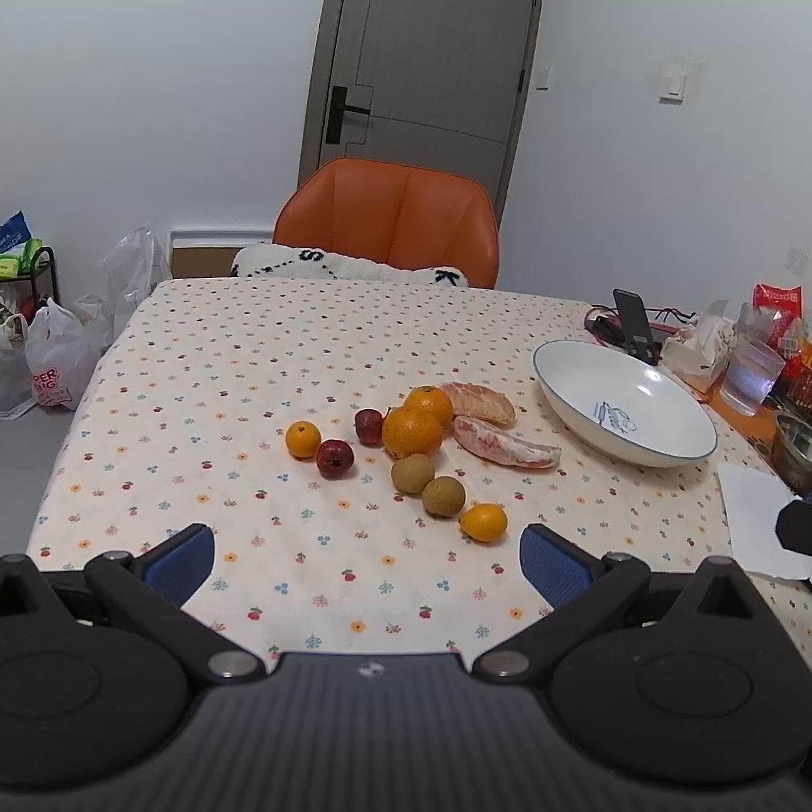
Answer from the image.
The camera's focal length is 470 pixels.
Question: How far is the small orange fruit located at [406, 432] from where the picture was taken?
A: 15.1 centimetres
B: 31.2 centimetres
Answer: B

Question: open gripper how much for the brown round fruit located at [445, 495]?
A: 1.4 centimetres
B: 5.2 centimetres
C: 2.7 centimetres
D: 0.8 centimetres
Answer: C

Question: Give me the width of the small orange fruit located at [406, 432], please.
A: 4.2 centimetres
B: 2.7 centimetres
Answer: A

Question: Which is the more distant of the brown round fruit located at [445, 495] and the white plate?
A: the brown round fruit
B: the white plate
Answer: B

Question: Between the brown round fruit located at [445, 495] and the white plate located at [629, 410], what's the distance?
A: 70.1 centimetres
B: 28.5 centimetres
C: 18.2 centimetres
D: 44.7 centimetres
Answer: B

